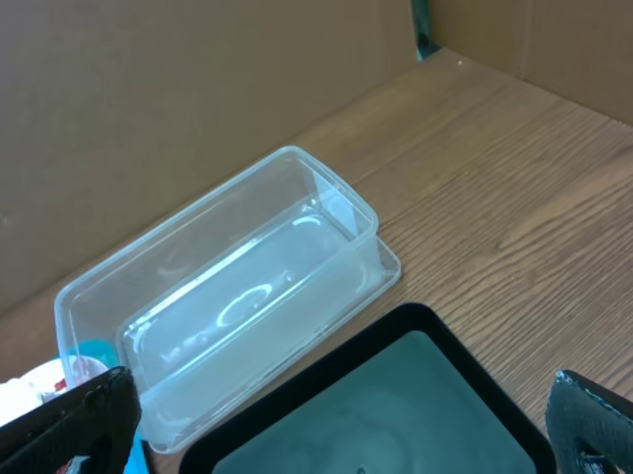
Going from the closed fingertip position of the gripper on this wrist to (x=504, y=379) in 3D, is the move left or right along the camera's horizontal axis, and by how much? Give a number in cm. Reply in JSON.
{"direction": "right", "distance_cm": 16.9}

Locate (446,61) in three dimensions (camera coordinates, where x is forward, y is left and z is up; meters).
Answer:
(0.735, -0.229, 0.309)

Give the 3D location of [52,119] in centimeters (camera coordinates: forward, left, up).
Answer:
(53.3, 32.0, 14.3)

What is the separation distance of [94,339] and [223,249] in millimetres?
184

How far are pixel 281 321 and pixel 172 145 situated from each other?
0.34 m

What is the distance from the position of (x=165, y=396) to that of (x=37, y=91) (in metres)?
0.38

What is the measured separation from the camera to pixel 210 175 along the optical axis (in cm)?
68.5

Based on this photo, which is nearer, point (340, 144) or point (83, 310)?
point (83, 310)

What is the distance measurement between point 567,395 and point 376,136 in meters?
0.60

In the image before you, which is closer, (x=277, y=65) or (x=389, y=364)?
(x=389, y=364)

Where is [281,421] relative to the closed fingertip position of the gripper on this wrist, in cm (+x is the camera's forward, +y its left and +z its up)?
(32.2, 3.8, -14.5)

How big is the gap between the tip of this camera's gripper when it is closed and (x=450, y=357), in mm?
341

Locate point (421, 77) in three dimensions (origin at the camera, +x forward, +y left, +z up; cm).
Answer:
(72.4, -18.1, 27.6)

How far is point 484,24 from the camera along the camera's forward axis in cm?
64.6

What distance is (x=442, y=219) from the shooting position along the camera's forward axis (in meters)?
0.52

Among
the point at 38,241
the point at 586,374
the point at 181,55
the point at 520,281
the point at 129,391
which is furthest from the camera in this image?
the point at 38,241

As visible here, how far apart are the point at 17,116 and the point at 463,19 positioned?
64.6cm

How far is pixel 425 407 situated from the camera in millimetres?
388

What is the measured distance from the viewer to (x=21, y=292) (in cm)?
63.8

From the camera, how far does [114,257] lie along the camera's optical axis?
47.8cm

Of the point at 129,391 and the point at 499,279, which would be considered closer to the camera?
the point at 129,391

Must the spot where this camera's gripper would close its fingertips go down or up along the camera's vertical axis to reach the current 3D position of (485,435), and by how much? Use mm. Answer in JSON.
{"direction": "down", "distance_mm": 136}

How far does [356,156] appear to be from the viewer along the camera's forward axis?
0.64m

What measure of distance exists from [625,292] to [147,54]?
60.4 cm

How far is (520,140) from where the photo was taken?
56.7 centimetres

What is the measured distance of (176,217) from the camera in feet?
1.61

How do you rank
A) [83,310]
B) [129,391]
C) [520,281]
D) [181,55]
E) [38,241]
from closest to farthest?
1. [129,391]
2. [520,281]
3. [83,310]
4. [181,55]
5. [38,241]
